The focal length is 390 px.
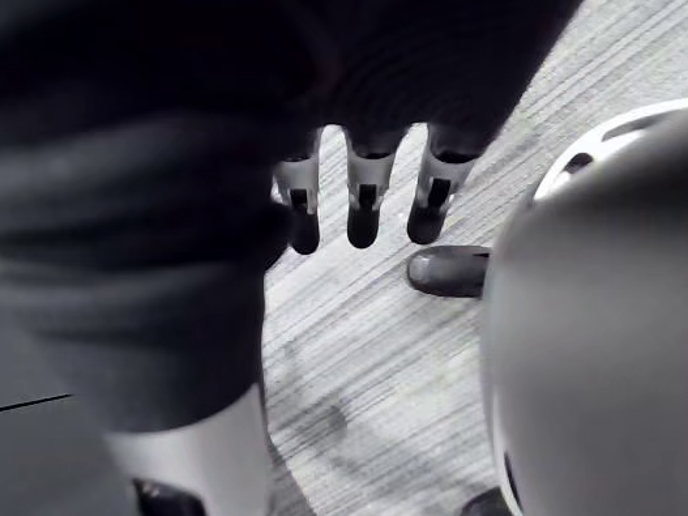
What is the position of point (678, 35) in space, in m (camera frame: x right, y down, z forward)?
(0.429, -0.284, 0.525)

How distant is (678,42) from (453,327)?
465mm

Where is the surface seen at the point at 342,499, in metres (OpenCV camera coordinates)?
(-0.002, 0.379, 0.581)

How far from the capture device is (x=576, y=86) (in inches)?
21.76

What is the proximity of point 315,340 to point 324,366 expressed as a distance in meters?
0.044

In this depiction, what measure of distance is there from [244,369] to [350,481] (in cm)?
61.0

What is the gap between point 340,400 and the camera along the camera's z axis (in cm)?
60.0

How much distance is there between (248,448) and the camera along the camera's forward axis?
0.243ft

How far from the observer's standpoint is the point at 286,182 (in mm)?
127

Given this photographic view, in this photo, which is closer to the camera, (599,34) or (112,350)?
(112,350)

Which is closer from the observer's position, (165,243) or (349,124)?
(165,243)

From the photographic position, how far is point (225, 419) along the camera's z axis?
68mm

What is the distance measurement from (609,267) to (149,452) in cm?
14.1

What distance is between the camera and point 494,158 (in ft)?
1.879

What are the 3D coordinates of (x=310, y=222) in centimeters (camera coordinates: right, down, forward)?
(-1.3, -1.3, 15.1)

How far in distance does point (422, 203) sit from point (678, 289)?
0.083m

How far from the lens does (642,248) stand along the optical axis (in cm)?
12.1

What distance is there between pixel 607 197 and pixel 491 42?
0.103 metres

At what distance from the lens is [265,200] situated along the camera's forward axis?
0.207 feet

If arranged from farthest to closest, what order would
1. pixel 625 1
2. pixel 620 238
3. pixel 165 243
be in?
pixel 625 1 → pixel 620 238 → pixel 165 243

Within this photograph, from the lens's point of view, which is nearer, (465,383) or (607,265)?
(607,265)

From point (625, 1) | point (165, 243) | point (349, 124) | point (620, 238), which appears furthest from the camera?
point (625, 1)

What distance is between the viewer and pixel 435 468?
1.805 feet
